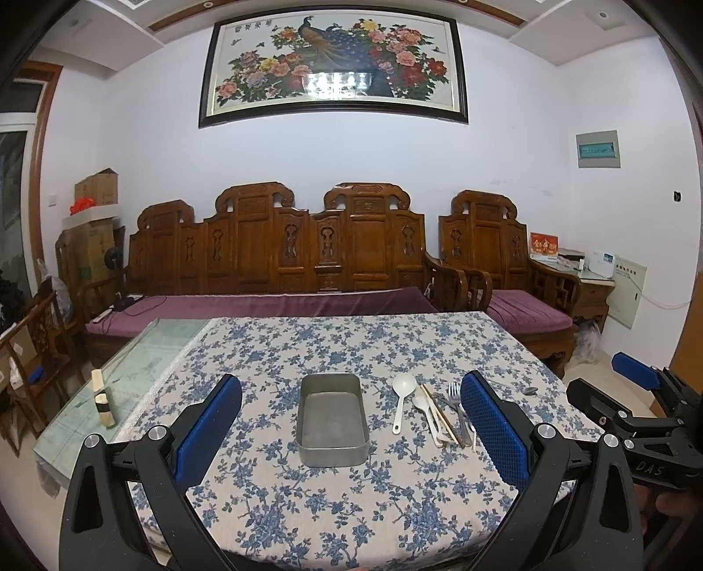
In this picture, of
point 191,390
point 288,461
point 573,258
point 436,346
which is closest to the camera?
point 288,461

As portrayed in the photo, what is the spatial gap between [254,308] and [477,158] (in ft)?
5.547

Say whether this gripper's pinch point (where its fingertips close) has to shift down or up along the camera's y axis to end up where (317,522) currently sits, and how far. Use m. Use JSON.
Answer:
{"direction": "down", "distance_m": 0.288}

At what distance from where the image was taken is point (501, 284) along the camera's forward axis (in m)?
1.634

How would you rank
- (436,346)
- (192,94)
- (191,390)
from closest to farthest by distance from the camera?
(191,390), (436,346), (192,94)

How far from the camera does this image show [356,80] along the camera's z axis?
51.84 inches

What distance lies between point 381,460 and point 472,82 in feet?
7.180

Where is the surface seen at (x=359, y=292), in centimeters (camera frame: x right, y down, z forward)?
(4.7, -3.6, 156.5)

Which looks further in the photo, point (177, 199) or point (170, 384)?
point (177, 199)

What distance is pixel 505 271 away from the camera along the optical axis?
162.4 cm

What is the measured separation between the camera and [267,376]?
2.077 feet

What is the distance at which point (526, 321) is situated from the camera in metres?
1.111

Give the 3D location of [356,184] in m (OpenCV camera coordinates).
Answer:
(0.036, -0.693, 1.538)

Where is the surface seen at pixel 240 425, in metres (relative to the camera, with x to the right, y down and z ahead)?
(-0.223, 0.256, 0.472)

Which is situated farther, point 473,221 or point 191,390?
point 473,221

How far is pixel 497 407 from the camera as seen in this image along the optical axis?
8.3 centimetres

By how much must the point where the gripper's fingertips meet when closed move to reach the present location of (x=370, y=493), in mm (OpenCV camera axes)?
(31, 269, 213)

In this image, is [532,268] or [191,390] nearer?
[191,390]

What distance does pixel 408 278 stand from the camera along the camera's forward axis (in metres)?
1.614

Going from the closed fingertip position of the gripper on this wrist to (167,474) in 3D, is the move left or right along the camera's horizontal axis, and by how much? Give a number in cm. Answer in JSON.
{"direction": "left", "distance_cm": 5.0}

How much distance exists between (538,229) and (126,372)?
2.422 m

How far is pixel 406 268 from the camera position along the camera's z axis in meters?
1.611

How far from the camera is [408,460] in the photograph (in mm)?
404

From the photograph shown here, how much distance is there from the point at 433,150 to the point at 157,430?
6.047 ft

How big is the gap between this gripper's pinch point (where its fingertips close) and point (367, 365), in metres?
0.579

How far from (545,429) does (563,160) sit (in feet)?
8.129

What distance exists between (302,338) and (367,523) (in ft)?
1.984
